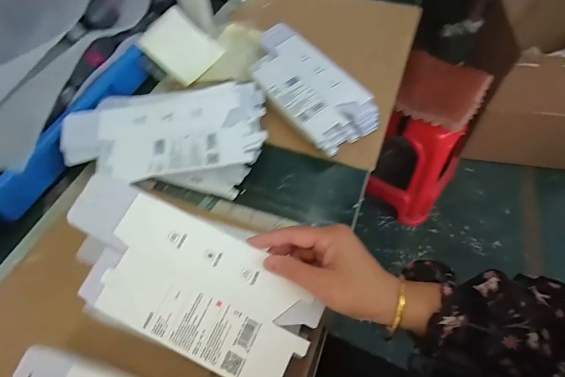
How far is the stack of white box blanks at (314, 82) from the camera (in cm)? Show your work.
Endpoints: (261, 36), (368, 135)
Actual span: about 25.9 cm
Apparent span = sqrt((368 - 261)^2 + (135 - 36)^2) = 146 px
Focal length: about 340 px
Distance from the camera = focal length * actual span / apparent span = 340 * 25.9 / 146 = 60.3 cm
